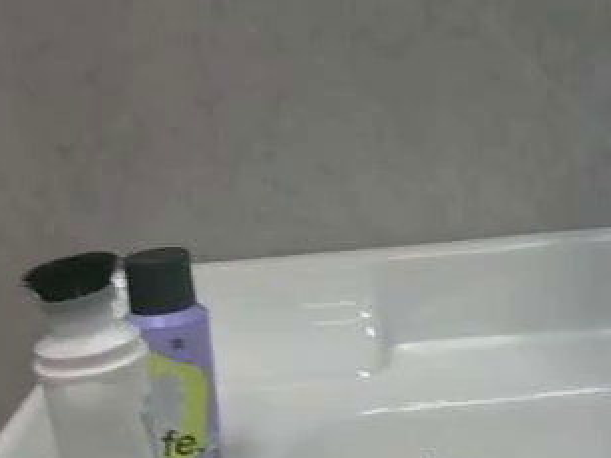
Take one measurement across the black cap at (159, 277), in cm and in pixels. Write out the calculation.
Actual size ≈ 3.0 cm
Edge pixels: (156, 250), (164, 311)
Size in pixels = √((164 − 156)² + (311 − 250)²) = 62 px
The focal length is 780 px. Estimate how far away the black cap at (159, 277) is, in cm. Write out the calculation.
Distance from the camera = focal length × actual size / size in pixels = 780 × 3.0 / 62 = 37.7 cm
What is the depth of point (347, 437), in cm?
45.2
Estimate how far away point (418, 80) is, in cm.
51.6
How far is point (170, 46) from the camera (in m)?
0.524
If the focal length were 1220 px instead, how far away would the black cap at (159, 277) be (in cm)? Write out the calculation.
Distance from the camera = focal length × actual size / size in pixels = 1220 × 3.0 / 62 = 59.0 cm
